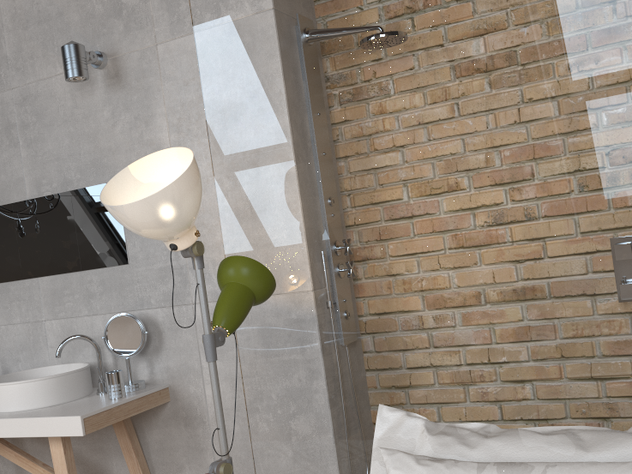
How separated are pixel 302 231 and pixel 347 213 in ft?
0.52

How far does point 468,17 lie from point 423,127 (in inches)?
12.4

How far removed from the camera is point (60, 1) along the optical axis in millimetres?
3482

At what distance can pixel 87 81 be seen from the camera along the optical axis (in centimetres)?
344

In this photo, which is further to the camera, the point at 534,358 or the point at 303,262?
the point at 303,262

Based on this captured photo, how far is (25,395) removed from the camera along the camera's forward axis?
10.1ft

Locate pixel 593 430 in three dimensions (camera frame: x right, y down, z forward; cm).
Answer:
(65, 45, 178)

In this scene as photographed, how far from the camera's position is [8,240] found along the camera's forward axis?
3.68 metres

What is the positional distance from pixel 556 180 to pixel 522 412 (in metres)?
0.63

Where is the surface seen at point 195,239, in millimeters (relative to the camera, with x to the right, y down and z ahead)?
(-318, 7, 1987)

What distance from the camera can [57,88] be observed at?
351 cm

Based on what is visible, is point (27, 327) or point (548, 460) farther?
point (27, 327)

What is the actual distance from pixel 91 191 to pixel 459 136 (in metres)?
1.95

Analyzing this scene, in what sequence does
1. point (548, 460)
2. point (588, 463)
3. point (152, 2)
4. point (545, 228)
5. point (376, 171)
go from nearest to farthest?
point (588, 463) < point (548, 460) < point (545, 228) < point (376, 171) < point (152, 2)

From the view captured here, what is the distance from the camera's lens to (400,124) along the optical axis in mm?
2181

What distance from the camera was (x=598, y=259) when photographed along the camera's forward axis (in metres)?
1.98

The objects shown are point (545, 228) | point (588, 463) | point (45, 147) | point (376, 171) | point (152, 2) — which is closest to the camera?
point (588, 463)

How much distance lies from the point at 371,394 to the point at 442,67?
96cm

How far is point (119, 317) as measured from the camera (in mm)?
3282

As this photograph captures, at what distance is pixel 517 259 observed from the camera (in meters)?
2.06

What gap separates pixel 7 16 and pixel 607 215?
2949 mm

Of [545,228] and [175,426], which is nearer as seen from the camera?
[545,228]

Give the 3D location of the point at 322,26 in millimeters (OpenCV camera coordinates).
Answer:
(17, -624, 2268)
